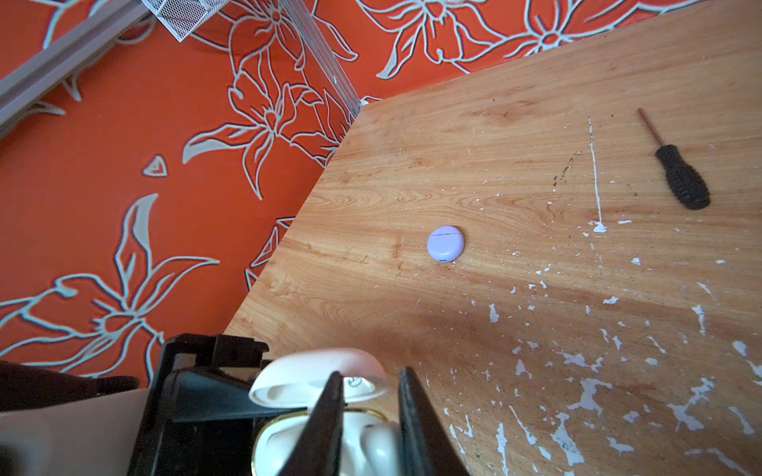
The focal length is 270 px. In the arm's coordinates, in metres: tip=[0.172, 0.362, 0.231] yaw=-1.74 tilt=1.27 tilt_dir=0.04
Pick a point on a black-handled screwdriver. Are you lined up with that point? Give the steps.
Black-handled screwdriver: at (680, 177)
Going straight down, the gripper lands at: (377, 386)
Gap right in the picture ≈ 0.221 m
Gap up in the picture ≈ 0.182 m
Picture right, in the arm's axes = (cos(yaw), sin(yaw)) = (cos(-1.74), sin(-1.74)) = (-0.168, -0.986)
Picture up, in the arm's axes = (-sin(yaw), cos(yaw)) = (0.986, -0.168)
Move = gap right × picture right + gap up × picture up = 0.221 × (-0.168, -0.986) + 0.182 × (0.986, -0.168) = (0.142, -0.248) m
Target = tip + move = (0.172, 0.362) + (0.142, -0.248) = (0.314, 0.114) m
Length of the move = √(0.142² + (-0.248)²) = 0.286 m
Lined up (within 0.02 m)? 0.286 ≥ 0.02, so no
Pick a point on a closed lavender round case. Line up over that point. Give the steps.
Closed lavender round case: at (445, 243)
Going straight down, the gripper lands at: (377, 386)
Gap right in the picture ≈ -0.011 m, ignoring height (the point only appears right of the landing spot because of the viewpoint)
Gap up in the picture ≈ 0.199 m
Picture right, in the arm's axes = (cos(yaw), sin(yaw)) = (cos(-1.74), sin(-1.74)) = (-0.168, -0.986)
Picture up, in the arm's axes = (-sin(yaw), cos(yaw)) = (0.986, -0.168)
Move = gap right × picture right + gap up × picture up = -0.011 × (-0.168, -0.986) + 0.199 × (0.986, -0.168) = (0.198, -0.023) m
Target = tip + move = (0.172, 0.362) + (0.198, -0.023) = (0.370, 0.339) m
Length of the move = √(0.198² + (-0.023)²) = 0.199 m
Lined up before the move (within 0.02 m)? 0.199 ≥ 0.02, so no
